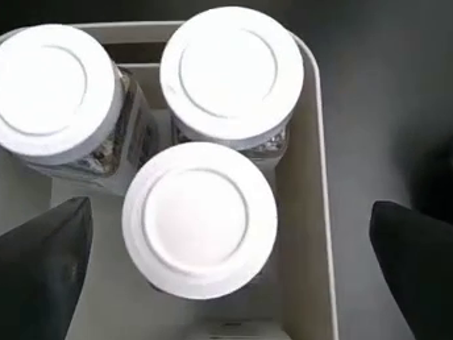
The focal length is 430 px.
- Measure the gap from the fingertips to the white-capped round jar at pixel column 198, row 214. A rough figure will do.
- About 0.02 m from the white-capped round jar at pixel column 198, row 214.
